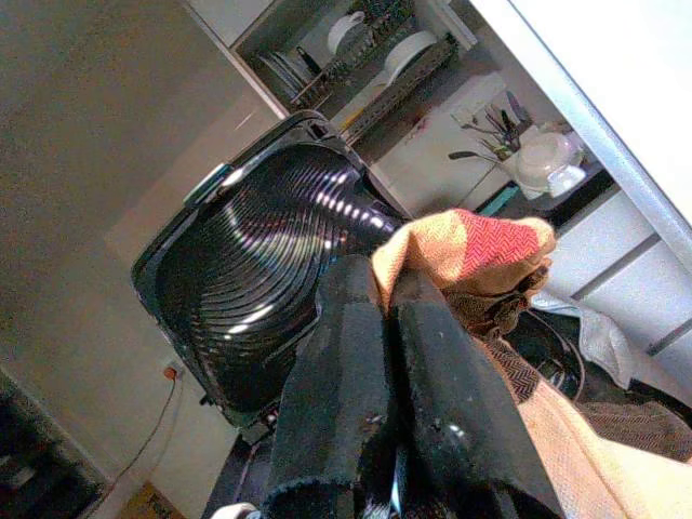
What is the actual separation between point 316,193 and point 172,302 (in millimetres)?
374

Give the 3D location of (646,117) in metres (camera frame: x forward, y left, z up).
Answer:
(0.248, -0.171, 0.077)

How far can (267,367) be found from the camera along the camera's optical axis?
84.0 centimetres

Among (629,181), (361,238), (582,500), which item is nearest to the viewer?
(582,500)

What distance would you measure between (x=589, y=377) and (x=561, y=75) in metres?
0.254

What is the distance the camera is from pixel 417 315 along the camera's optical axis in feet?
0.234

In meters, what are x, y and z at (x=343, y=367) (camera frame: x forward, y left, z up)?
(0.062, 0.000, -0.016)

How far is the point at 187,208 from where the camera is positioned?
33.49 inches

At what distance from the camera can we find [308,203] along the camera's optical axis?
781mm

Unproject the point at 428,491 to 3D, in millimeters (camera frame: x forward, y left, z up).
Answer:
(59, -11, -32)

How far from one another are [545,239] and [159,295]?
2.969 feet

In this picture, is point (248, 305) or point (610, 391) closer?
point (610, 391)

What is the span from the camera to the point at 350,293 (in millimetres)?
77

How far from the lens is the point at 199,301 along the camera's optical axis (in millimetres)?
846

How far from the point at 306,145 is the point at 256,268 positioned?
0.243 metres

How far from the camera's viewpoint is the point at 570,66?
0.875ft

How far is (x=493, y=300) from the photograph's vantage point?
11.1cm

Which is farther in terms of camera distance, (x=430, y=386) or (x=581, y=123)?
(x=581, y=123)

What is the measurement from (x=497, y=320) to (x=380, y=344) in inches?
2.41

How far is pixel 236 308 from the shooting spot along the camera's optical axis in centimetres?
81.9

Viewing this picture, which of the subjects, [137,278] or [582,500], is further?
[137,278]

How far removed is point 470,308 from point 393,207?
69.9 centimetres

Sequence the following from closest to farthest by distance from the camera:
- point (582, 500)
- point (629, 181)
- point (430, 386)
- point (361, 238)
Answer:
point (430, 386)
point (582, 500)
point (629, 181)
point (361, 238)
